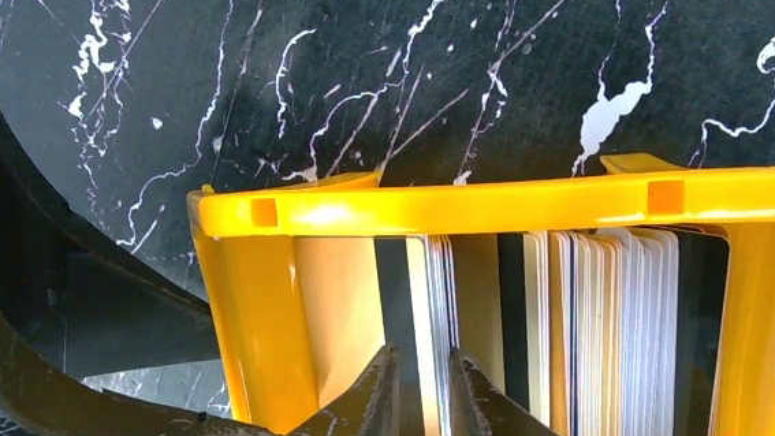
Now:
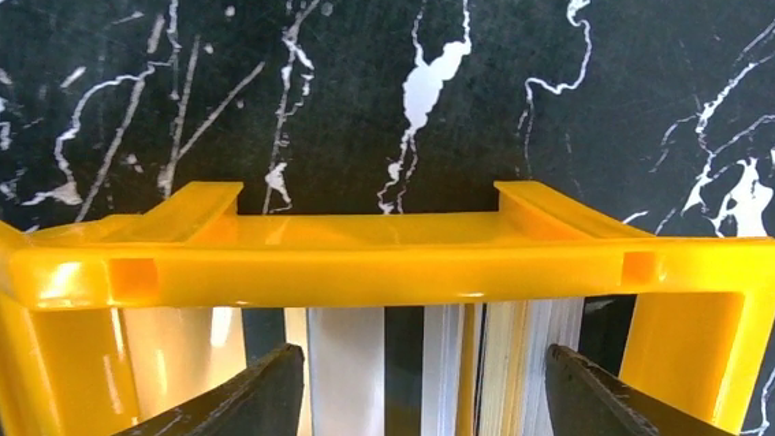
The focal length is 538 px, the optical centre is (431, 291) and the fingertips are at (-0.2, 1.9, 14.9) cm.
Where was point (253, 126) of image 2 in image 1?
[451, 139]
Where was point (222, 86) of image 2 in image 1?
[433, 105]
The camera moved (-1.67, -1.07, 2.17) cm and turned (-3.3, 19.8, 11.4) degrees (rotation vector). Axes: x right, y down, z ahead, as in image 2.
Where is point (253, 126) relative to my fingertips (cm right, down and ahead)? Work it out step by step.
Same point in image 1: (451, 139)
Lens distortion: small
Without the rotation = (451, 139) rotated by (3.3, -19.8, -11.4) degrees = (222, 113)
Disparity in x = 222 − 253 = -31 px
Pixels from centre = 222 − 431 = -209 px
Depth = (focal length × move right − pixels from centre × move ahead) / disparity = (538 × (-1.67) − (-209) × 2.17) / (-31) = (-898.46 − (-453.53)) / (-31) = -444.93 / (-31) = 14.4 cm
Right of the camera = (x − centre x) × depth / focal length = (253 − 431) × 14.4 / 538 = -4.8 cm
Down from the camera = (y − centre y) × depth / focal length = (126 − 291) × 14.4 / 538 = -4.4 cm
Offset = (right, down, depth) − fingertips = (-4.8, -4.4, 14.4) − (-0.2, 1.9, 14.9) = (-4.6, -6.3, -0.5) cm
Between the fingers? no
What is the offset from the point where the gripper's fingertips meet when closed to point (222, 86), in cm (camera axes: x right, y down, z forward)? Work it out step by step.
Same point in image 1: (433, 105)
Lens distortion: small, but the point shifts too little to triangulate reliably
Depth by eye ≈ 14.7 cm
Right of the camera = (x − centre x) × depth / focal length = (222 − 431) × 14.7 / 538 = -5.7 cm
Down from the camera = (y − centre y) × depth / focal length = (86 − 291) × 14.7 / 538 = -5.6 cm
Offset = (right, down, depth) − fingertips = (-5.7, -5.6, 14.7) − (-0.2, 1.9, 14.9) = (-5.5, -7.5, -0.2) cm
Between the fingers? no
